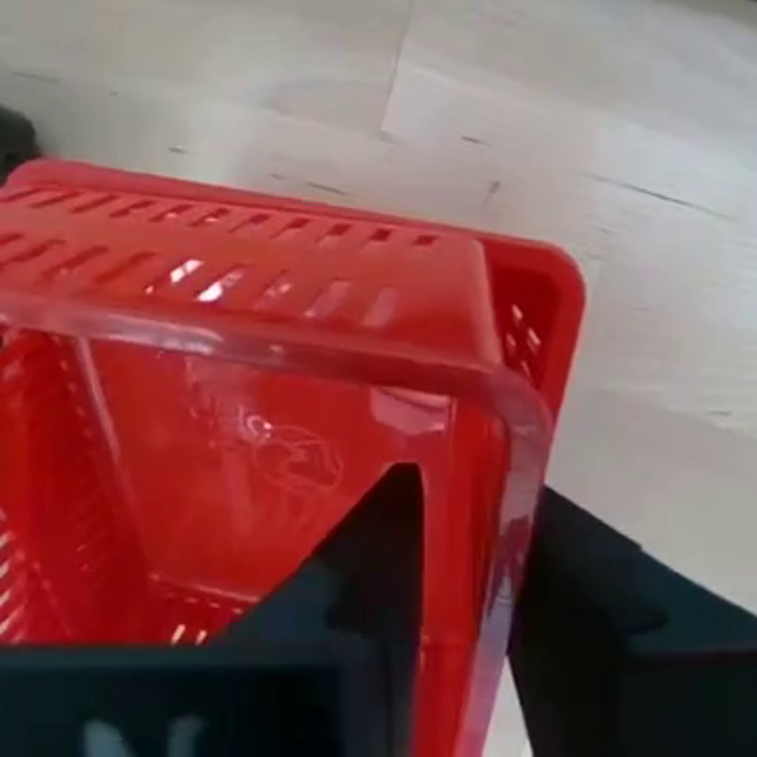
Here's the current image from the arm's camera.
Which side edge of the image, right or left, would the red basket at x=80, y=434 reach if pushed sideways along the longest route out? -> right
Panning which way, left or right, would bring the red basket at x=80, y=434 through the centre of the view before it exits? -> left
